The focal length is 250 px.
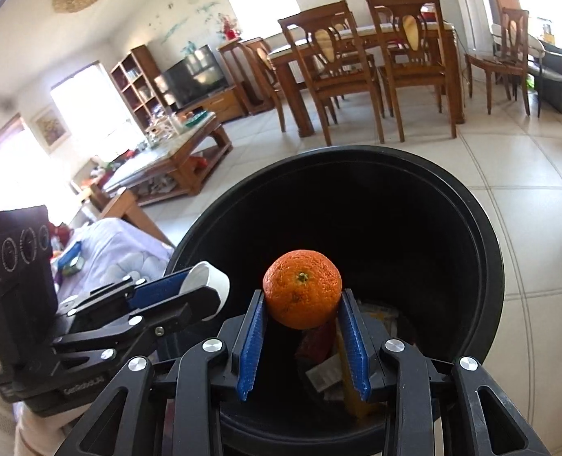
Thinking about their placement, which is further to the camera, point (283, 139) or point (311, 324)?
point (283, 139)

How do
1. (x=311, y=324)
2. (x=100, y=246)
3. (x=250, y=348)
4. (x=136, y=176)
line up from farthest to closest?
(x=136, y=176) > (x=100, y=246) > (x=311, y=324) > (x=250, y=348)

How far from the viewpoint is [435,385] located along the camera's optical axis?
0.059 metres

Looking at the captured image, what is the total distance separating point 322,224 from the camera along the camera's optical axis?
0.983 feet

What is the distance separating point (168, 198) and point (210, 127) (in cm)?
80.0

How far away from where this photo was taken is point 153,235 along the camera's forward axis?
143.5cm

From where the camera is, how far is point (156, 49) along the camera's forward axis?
309.1cm

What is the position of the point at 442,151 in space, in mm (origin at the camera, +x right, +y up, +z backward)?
(987, 491, -1285)

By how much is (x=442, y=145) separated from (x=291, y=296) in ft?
5.519

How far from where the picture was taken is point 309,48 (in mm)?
1285

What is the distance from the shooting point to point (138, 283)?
0.178m

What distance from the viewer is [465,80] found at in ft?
5.642

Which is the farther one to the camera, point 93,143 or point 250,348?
point 93,143

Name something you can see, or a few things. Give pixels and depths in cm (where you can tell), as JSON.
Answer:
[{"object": "television", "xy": [195, 74], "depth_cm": 307.2}, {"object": "orange", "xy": [302, 288], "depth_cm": 10.9}, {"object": "cluttered coffee table", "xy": [177, 153], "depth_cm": 186.3}, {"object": "pale tiled floor", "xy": [523, 161]}, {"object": "bookshelf", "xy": [136, 84], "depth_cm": 334.1}, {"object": "wooden dining table", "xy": [368, 42], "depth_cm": 127.0}]

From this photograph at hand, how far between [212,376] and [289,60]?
193.6cm

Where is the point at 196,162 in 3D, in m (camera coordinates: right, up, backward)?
(-0.761, 0.592, -2.137)

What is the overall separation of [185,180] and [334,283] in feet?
6.847

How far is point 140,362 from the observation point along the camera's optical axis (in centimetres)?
6.6
